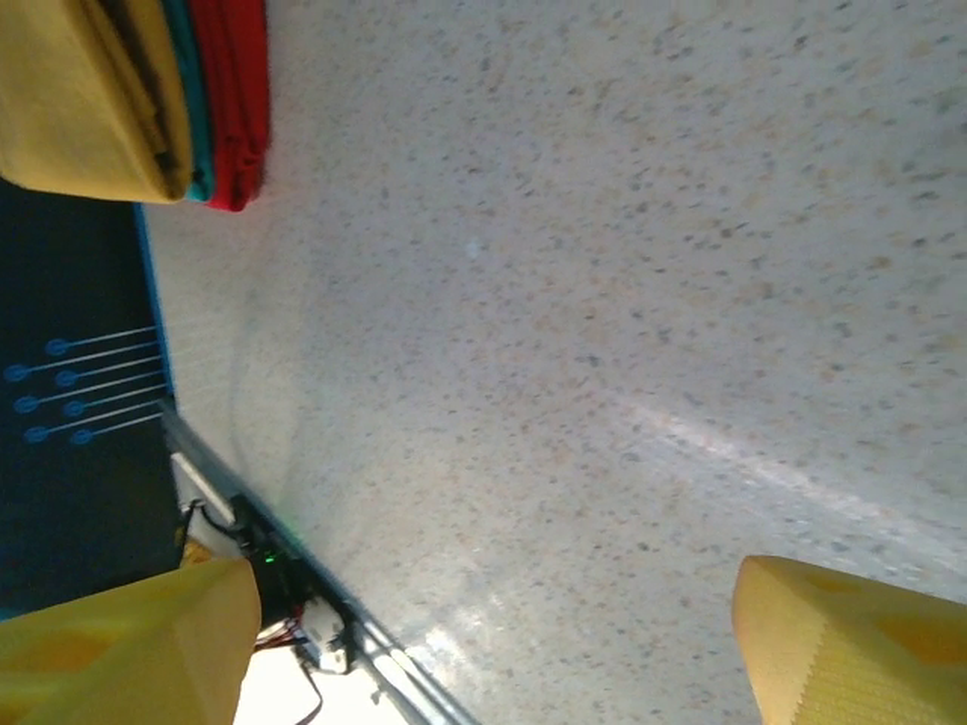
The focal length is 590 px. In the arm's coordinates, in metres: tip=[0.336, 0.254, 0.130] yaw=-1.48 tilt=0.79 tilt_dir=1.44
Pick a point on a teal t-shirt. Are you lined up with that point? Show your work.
Teal t-shirt: at (189, 91)
Going straight down, the gripper lands at: (775, 397)
Gap right in the picture ≈ -0.292 m
Gap up in the picture ≈ 0.110 m
Picture right, in the arm's axes = (cos(yaw), sin(yaw)) = (cos(-1.48), sin(-1.48)) = (0.091, -0.996)
Picture up, in the arm's axes = (-sin(yaw), cos(yaw)) = (0.996, 0.091)
Move = gap right · picture right + gap up · picture up = -0.292 · (0.091, -0.996) + 0.110 · (0.996, 0.091) = (0.083, 0.301) m
New position = tip + move = (0.336, 0.254) + (0.083, 0.301) = (0.419, 0.555) m
Distance to move = √(0.083² + 0.301²) = 0.312 m
Lined up (within 0.02 m)? 0.312 ≥ 0.02, so no
